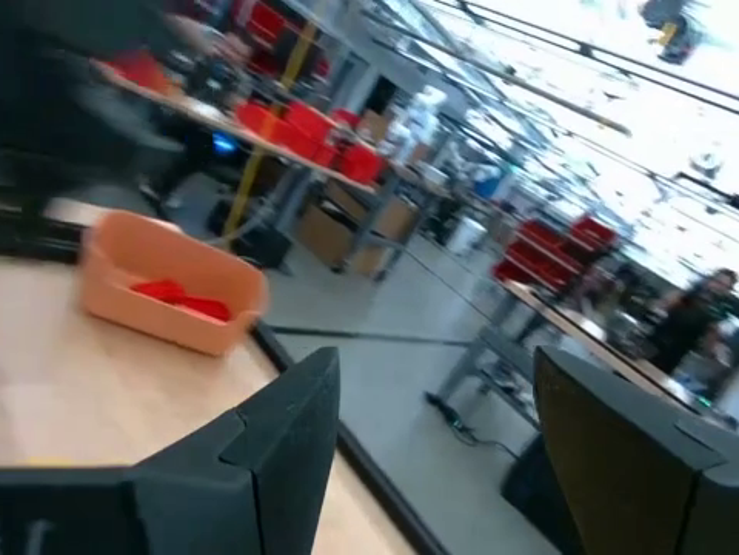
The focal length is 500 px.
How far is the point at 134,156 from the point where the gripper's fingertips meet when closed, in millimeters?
244

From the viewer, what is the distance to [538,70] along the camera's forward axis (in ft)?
14.781

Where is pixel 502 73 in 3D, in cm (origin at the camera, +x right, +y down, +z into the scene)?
(127.4, -194.8, 468.9)

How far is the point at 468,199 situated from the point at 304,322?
275.3 cm

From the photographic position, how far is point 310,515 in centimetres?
8.1

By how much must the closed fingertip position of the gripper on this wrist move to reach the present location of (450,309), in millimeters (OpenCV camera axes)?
(747, 276, 4529)

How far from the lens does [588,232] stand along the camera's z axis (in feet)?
12.891

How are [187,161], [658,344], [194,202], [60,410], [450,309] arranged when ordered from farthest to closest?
[450,309]
[194,202]
[187,161]
[658,344]
[60,410]

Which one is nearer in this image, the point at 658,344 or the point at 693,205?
the point at 658,344

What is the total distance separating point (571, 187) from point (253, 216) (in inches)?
114.56

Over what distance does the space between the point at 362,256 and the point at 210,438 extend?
387.0cm

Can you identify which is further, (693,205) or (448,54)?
(448,54)

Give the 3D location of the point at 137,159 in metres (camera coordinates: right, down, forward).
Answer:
(-0.132, -0.067, 0.287)

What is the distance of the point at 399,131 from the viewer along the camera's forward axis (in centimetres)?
354.9

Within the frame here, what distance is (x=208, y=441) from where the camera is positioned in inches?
2.56

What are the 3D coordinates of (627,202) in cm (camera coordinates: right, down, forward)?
(223.6, -64.8, 420.8)

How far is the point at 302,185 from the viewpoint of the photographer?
10.882ft

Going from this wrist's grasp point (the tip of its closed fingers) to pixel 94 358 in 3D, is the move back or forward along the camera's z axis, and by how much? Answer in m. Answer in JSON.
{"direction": "forward", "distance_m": 0.377}

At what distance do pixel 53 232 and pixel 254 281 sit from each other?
24.2 centimetres

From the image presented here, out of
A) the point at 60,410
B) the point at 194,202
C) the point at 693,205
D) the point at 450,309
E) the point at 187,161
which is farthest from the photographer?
the point at 450,309

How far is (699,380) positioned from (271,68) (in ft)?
12.276

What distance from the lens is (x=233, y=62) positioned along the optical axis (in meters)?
2.587

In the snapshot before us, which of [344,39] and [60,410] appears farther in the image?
[344,39]

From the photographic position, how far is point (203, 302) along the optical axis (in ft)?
2.100

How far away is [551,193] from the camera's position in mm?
4593

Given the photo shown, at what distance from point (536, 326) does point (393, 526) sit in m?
2.523

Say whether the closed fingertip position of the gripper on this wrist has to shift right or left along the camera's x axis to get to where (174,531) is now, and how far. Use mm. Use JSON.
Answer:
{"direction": "left", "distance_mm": 31}
